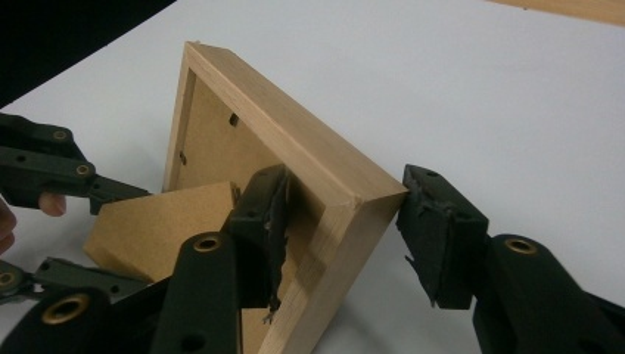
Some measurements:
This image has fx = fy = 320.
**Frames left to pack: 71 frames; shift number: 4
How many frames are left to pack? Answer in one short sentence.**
There are 71 frames left to pack.

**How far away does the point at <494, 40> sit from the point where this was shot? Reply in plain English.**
258 mm or so.

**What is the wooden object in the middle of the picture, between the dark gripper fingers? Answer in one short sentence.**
It looks like a picture frame seen from the back.

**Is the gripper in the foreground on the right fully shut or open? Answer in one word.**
Open

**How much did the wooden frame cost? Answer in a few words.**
Can't tell from the photo.

